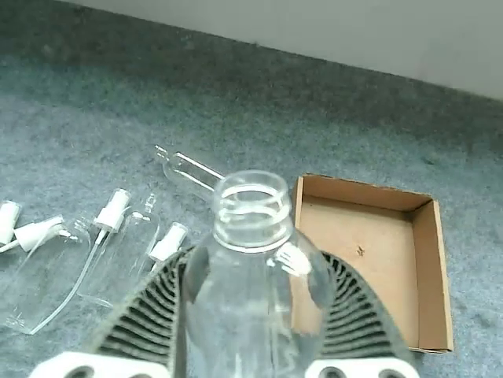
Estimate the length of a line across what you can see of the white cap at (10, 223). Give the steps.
True size ~ 4.0 cm
Edge pixels: (10, 201), (10, 240)
Size in pixels = 240 - 201 = 39 px
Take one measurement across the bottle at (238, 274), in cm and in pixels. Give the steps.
True size ~ 4.3 cm
Edge pixels: (184, 274), (328, 274)
Size in pixels = 328 - 184 = 144 px
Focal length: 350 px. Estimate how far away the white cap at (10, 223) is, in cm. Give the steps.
Distance = focal length * true size / size in pixels = 350 * 4.0 / 39 = 35.9 cm
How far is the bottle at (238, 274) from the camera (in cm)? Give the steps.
Distance = focal length * true size / size in pixels = 350 * 4.3 / 144 = 10.5 cm
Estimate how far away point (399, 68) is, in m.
0.50
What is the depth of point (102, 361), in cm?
7.2
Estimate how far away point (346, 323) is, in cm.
8.9
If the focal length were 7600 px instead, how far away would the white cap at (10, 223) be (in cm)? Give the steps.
Distance = focal length * true size / size in pixels = 7600 * 4.0 / 39 = 779.5 cm
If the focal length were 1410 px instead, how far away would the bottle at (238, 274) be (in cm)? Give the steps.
Distance = focal length * true size / size in pixels = 1410 * 4.3 / 144 = 42.1 cm
